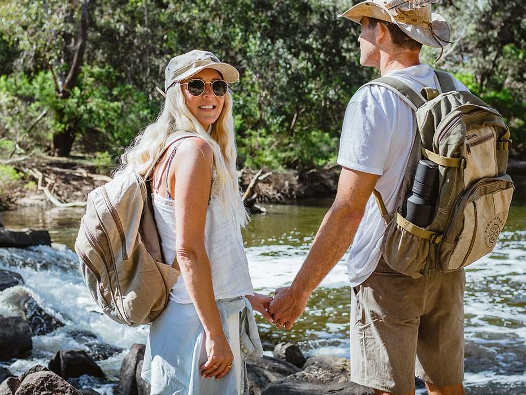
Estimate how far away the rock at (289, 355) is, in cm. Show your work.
Edge pixels: (274, 346), (306, 359)
Actual size ≈ 31.4 cm
Size in pixels = √((306 − 274)² + (359 − 346)²) = 35 px
Focal length ≈ 740 px
Depth = focal length × actual size / size in pixels = 740 × 31.4 / 35 = 663.9 cm
